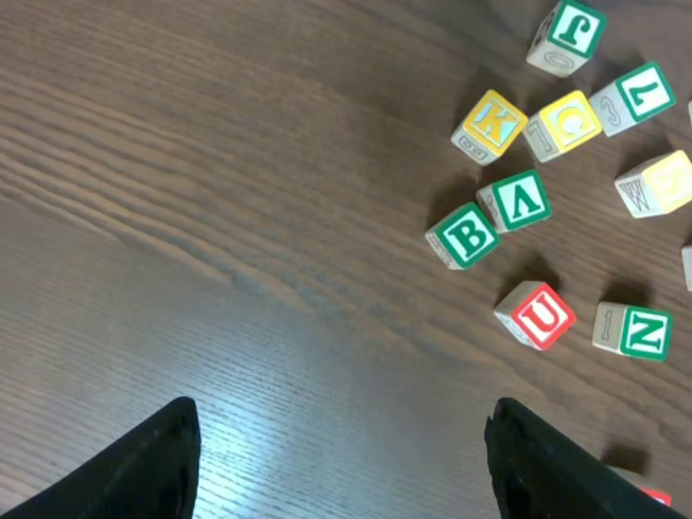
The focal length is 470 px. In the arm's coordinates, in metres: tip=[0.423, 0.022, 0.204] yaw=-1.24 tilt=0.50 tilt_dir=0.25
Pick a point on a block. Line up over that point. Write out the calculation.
Block: at (636, 95)
Spot straight below the gripper: (325, 325)
Gap right in the image ≈ 0.187 m
Gap up in the image ≈ 0.143 m
Image right, in the arm's axes = (cos(yaw), sin(yaw)) = (cos(-1.24), sin(-1.24)) = (0.325, -0.946)
Image up, in the arm's axes = (-sin(yaw), cos(yaw)) = (0.946, 0.325)
Move = gap right × image right + gap up × image up = 0.187 × (0.325, -0.946) + 0.143 × (0.946, 0.325) = (0.196, -0.130) m
New position = tip + move = (0.423, 0.022) + (0.196, -0.130) = (0.619, -0.108) m
Length of the move = √(0.196² + (-0.130)²) = 0.235 m
Lined up before moving (within 0.02 m)? 0.235 ≥ 0.02, so no
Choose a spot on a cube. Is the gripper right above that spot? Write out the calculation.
Cube: at (662, 185)
Spot straight below the gripper: (325, 325)
Gap right in the image ≈ 0.203 m
Gap up in the image ≈ 0.089 m
Image right, in the arm's axes = (cos(yaw), sin(yaw)) = (cos(-1.24), sin(-1.24)) = (0.325, -0.946)
Image up, in the arm's axes = (-sin(yaw), cos(yaw)) = (0.946, 0.325)
Move = gap right × image right + gap up × image up = 0.203 × (0.325, -0.946) + 0.089 × (0.946, 0.325) = (0.150, -0.163) m
New position = tip + move = (0.423, 0.022) + (0.150, -0.163) = (0.573, -0.141) m
Length of the move = √(0.150² + (-0.163)²) = 0.222 m
Lined up (within 0.02 m)? 0.222 ≥ 0.02, so no
